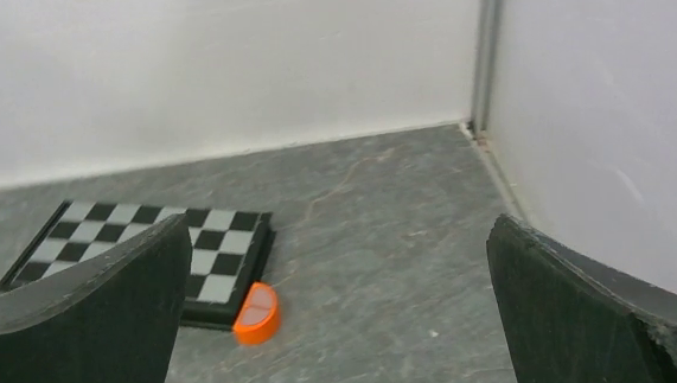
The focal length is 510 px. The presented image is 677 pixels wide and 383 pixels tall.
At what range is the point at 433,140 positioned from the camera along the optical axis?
0.823m

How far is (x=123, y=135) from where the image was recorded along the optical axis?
2.718ft

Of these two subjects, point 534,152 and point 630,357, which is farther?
point 534,152

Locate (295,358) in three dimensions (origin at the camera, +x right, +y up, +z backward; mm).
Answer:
(-47, -183, -572)

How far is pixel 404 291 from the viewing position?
24.46 inches

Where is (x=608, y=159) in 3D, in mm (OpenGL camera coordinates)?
(272, 32, -509)

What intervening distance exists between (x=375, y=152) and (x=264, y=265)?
0.264 metres

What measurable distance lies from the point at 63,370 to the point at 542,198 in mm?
668

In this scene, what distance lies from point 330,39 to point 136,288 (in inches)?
27.29

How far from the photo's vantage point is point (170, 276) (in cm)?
13.1

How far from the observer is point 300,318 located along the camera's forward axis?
0.608 metres

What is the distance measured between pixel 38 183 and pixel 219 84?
34.7cm

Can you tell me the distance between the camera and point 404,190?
2.452ft

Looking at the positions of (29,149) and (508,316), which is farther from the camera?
(29,149)

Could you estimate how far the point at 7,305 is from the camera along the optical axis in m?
0.085

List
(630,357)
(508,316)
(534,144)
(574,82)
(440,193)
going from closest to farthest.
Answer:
(630,357) → (508,316) → (574,82) → (534,144) → (440,193)

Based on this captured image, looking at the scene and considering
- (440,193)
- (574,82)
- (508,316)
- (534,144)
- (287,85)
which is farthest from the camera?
(287,85)

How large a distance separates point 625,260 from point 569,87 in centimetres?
19.7

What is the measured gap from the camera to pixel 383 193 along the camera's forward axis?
2.448ft

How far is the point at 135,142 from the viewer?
2.756 ft

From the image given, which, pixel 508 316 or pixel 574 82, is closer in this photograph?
pixel 508 316

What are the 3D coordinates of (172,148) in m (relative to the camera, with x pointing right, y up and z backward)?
(-0.276, 0.072, -0.854)

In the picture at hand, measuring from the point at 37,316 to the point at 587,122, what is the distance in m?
0.565
